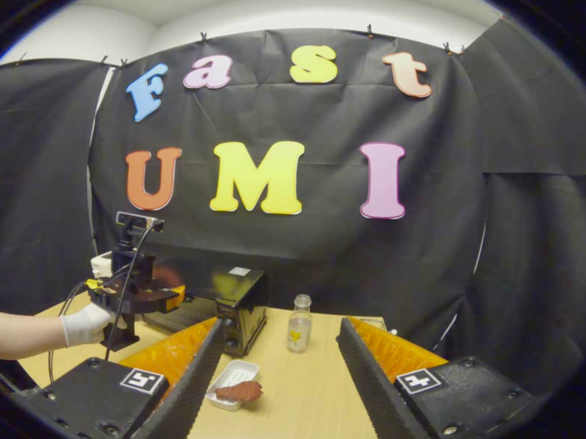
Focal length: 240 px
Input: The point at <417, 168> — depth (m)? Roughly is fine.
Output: Looks like 0.75 metres.
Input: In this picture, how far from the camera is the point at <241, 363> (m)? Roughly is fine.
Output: Approximately 0.44 metres.
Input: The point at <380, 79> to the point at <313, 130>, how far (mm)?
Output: Estimated: 393 millimetres.
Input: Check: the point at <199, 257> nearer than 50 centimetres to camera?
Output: no
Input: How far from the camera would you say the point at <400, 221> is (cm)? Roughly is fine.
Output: Estimated at 78 centimetres.
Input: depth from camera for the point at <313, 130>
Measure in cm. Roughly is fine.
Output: Close to 80 centimetres.
